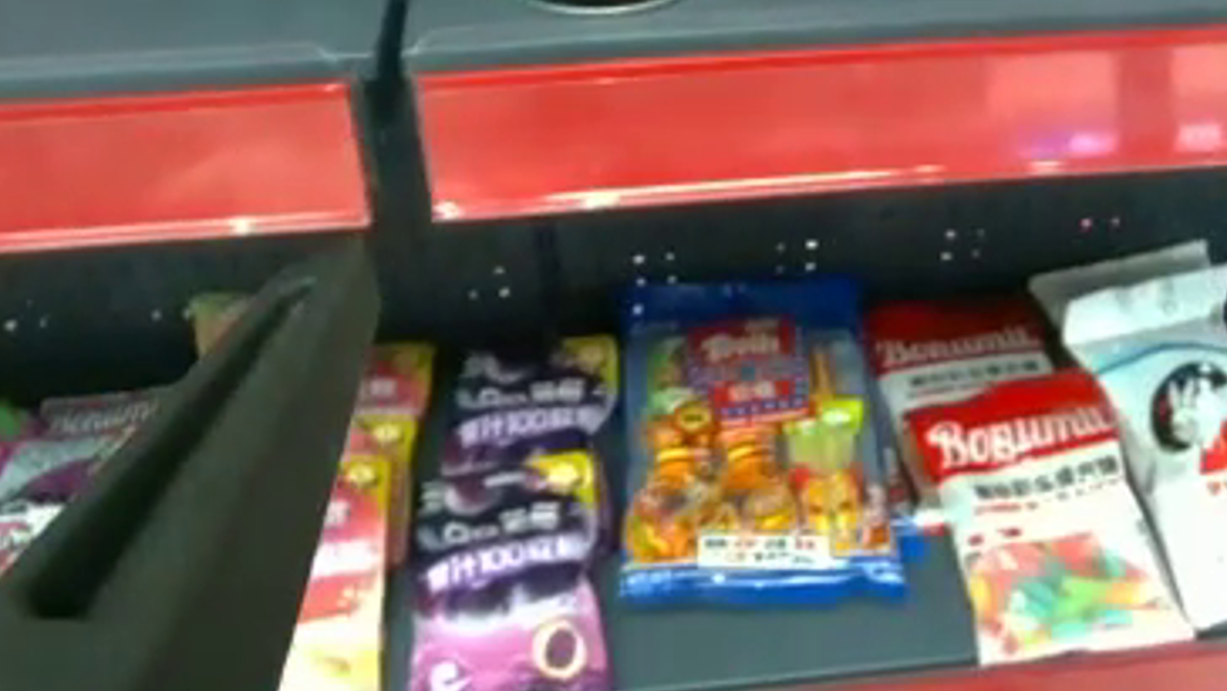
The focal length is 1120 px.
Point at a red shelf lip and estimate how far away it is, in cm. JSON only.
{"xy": [685, 129], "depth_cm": 30.5}
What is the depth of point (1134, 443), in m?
0.682
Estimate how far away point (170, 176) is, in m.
0.304
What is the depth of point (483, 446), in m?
0.706
